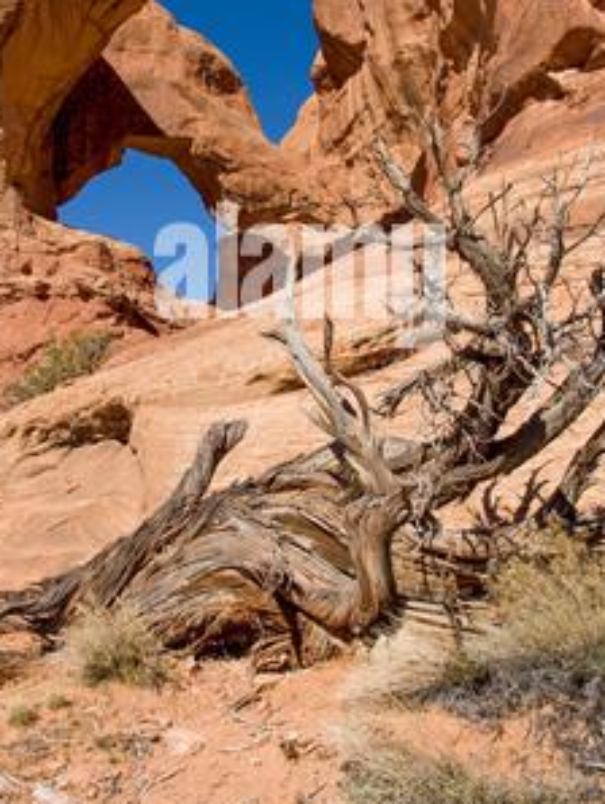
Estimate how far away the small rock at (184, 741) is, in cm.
420.3
